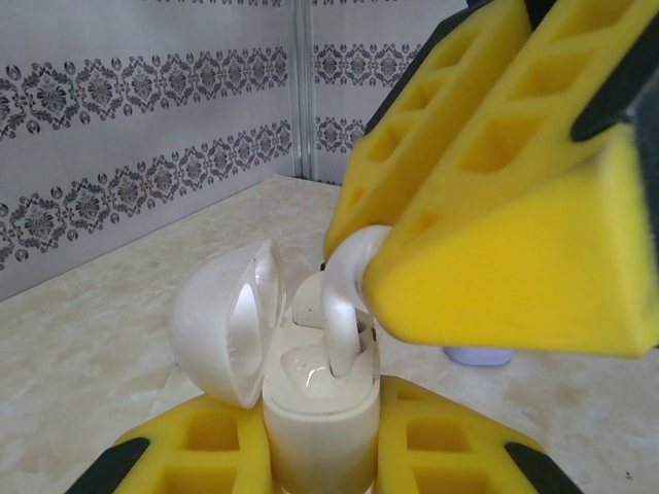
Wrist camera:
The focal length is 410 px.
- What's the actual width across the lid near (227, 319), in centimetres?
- 2.0 cm
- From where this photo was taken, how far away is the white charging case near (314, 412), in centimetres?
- 6.2 cm
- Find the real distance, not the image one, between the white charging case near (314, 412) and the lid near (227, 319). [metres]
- 0.020 m
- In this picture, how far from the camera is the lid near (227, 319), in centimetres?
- 6.5 cm
